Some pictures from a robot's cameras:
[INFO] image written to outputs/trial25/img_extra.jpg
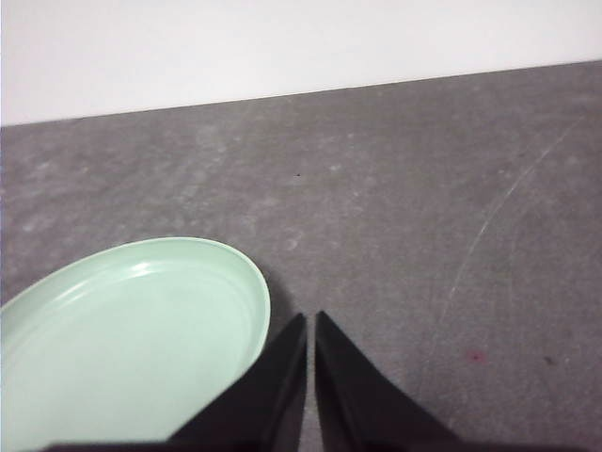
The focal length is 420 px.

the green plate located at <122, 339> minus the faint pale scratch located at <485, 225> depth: -5.3 centimetres
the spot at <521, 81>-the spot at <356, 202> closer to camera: the spot at <356, 202>
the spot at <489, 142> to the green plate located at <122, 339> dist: 40.6 centimetres
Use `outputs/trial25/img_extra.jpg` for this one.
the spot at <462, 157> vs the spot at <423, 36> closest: the spot at <462, 157>
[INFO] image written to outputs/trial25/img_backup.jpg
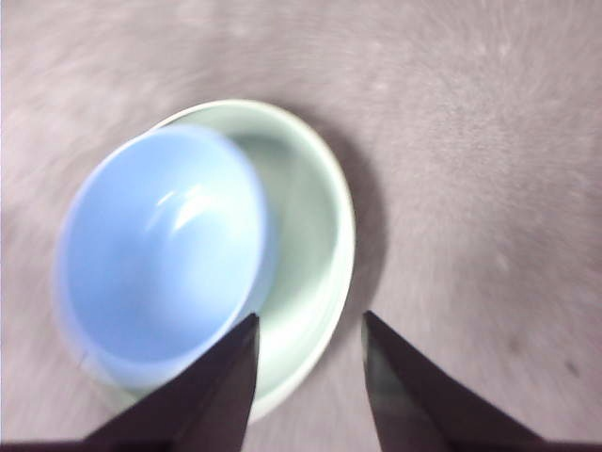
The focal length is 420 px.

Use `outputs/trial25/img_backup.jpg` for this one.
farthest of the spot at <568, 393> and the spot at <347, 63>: the spot at <347, 63>
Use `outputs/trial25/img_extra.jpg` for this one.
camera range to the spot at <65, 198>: 50.0 centimetres
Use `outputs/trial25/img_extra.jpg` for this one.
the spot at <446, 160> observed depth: 44.7 centimetres
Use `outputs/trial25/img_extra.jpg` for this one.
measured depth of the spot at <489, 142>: 46.6 centimetres
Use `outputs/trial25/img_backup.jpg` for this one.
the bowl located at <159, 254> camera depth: 28.1 centimetres
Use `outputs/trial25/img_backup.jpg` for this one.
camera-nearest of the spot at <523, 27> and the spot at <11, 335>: the spot at <523, 27>
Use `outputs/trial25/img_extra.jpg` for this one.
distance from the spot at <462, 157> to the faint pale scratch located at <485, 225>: 12.4 centimetres
